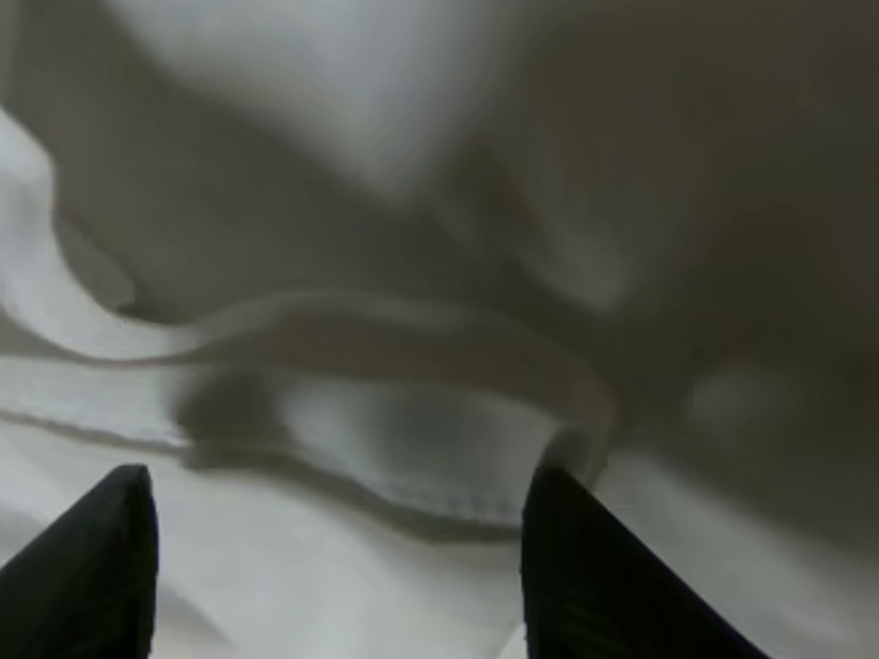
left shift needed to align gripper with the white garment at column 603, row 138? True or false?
false
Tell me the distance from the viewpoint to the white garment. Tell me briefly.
I'd estimate 10.1 centimeters.
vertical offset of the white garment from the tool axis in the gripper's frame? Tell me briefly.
You need 3.7 centimeters up.
